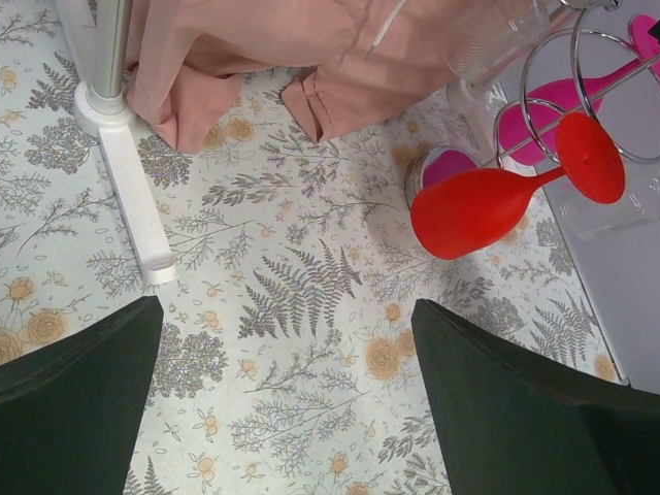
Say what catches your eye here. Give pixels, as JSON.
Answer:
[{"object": "red wine glass", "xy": [473, 206]}]

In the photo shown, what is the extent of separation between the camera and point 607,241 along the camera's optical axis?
71.9cm

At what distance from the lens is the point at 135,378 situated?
0.397 feet

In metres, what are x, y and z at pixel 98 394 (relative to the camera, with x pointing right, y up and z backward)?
(-0.053, -0.034, -0.097)

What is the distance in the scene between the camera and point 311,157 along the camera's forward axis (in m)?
0.53

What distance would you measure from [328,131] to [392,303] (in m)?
0.21

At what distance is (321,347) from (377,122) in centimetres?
29.8

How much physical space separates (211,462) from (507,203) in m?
0.35

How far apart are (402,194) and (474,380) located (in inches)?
19.15

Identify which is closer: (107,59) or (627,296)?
(107,59)

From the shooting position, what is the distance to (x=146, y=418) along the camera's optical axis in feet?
1.22

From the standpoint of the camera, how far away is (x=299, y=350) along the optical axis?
45.3 centimetres

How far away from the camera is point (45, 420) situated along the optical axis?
0.249 feet

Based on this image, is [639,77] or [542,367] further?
[639,77]

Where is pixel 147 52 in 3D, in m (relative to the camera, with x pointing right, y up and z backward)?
(-0.138, 0.148, -0.325)

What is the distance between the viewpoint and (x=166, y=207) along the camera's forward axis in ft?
1.42

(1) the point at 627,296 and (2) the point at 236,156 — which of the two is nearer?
(2) the point at 236,156

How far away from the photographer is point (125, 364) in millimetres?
114
